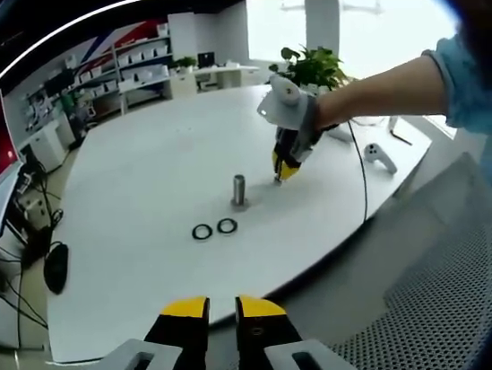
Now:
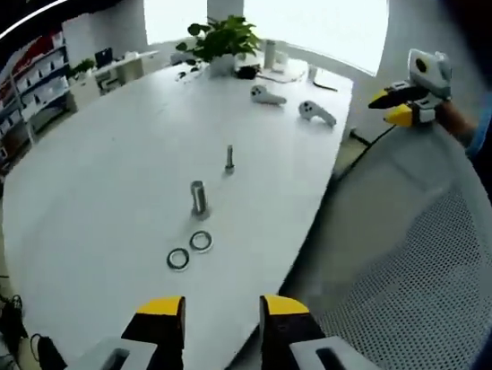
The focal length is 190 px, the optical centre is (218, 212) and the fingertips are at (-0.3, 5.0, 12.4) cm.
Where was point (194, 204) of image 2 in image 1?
[234, 195]
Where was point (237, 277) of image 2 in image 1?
[245, 266]
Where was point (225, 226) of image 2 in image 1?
[255, 222]
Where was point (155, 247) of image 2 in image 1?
[188, 218]
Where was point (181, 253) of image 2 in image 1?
[206, 229]
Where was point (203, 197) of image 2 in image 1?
[243, 191]
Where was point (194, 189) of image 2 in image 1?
[235, 180]
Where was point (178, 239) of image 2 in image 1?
[208, 218]
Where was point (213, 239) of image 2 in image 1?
[239, 228]
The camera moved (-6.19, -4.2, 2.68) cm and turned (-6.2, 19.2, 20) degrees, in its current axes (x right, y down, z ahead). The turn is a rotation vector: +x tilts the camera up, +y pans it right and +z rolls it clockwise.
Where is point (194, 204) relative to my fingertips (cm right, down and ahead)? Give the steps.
Match in image 1: (234, 195)
Lens distortion: small
Without the rotation = (234, 195) rotated by (6.2, -19.2, -20) degrees = (159, 180)
Parallax in x = 159 − 194 = -35 px
Pixels from centre = 159 − 218 = -59 px
Depth = (focal length × move right − pixels from centre × move ahead) ÷ parallax = (190 × (-6.19) − (-59) × 2.68) ÷ (-35) = (-1176.1 − (-158.12)) ÷ (-35) = -1017.98 ÷ (-35) = 29.1 cm
Right of the camera = (x − centre x) × depth ÷ focal length = (194 − 218) × 29.1 ÷ 190 = -3.7 cm
Down from the camera = (y − centre y) × depth ÷ focal length = (204 − 212) × 29.1 ÷ 190 = -1.2 cm
From the fingertips = (right, down, depth) − fingertips = (-3.7, -1.2, 29.1) − (-0.3, 5.0, 12.4) = (-3.4, -6.2, 16.7) cm
Between the fingers? no
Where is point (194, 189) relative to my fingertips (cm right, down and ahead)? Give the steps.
Match in image 1: (235, 180)
Lens distortion: small
Without the rotation = (235, 180) rotated by (6.2, -19.2, -20) degrees = (154, 164)
Parallax in x = 154 − 194 = -40 px
Pixels from centre = 154 − 218 = -64 px
Depth = (focal length × move right − pixels from centre × move ahead) ÷ parallax = (190 × (-6.19) − (-64) × 2.68) ÷ (-40) = (-1176.1 − (-171.52)) ÷ (-40) = -1004.58 ÷ (-40) = 25.1 cm
Right of the camera = (x − centre x) × depth ÷ focal length = (194 − 218) × 25.1 ÷ 190 = -3.2 cm
Down from the camera = (y − centre y) × depth ÷ focal length = (189 − 212) × 25.1 ÷ 190 = -3.0 cm
From the fingertips = (right, down, depth) − fingertips = (-3.2, -3.0, 25.1) − (-0.3, 5.0, 12.4) = (-2.9, -8.0, 12.7) cm
Between the fingers? no
